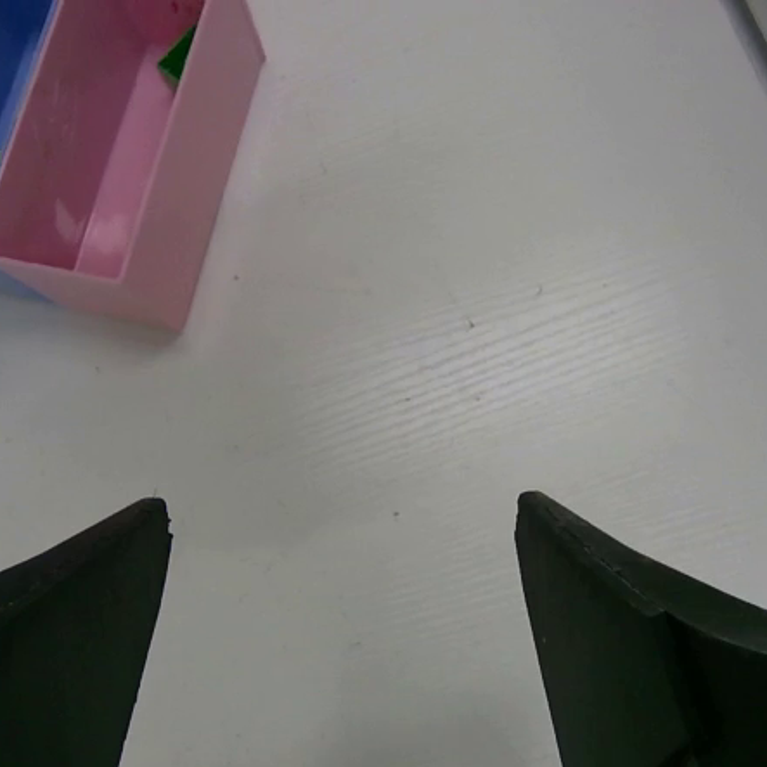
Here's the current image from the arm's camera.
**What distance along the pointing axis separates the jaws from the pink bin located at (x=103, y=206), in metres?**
0.247

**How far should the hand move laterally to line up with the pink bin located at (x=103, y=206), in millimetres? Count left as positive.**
136

